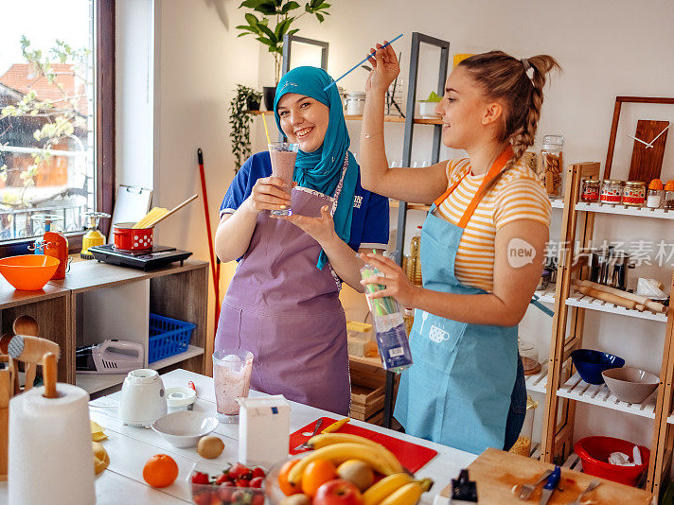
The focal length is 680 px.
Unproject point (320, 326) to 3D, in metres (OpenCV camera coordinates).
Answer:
(-0.05, 0.21, 1.95)

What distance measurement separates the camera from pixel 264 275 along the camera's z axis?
1.94 meters

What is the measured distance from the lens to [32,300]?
2.31 metres

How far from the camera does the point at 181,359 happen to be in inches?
120

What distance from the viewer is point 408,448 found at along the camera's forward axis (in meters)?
1.46

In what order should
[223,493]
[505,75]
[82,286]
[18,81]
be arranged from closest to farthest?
[223,493] → [505,75] → [82,286] → [18,81]

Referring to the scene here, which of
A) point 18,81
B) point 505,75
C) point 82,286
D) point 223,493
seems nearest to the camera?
point 223,493

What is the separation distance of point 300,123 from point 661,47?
5.96ft

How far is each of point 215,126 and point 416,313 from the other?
233 cm

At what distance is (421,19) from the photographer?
11.2 ft

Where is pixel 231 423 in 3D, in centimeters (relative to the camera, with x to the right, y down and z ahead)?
(-24, 39, 154)

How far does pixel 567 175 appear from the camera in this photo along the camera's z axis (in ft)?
9.12

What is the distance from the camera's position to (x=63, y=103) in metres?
3.18

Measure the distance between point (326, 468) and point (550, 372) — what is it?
81.9 inches

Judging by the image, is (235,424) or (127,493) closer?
(127,493)

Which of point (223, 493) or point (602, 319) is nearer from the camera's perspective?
point (223, 493)

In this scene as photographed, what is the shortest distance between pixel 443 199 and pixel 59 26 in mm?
2253

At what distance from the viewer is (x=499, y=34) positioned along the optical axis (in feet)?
10.5

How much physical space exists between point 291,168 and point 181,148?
81.6 inches

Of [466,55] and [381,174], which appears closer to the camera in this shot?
[381,174]

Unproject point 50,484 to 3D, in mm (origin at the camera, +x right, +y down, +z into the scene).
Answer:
(-456, 370, 1091)

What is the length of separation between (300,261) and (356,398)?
158cm

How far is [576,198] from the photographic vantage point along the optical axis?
9.25 ft
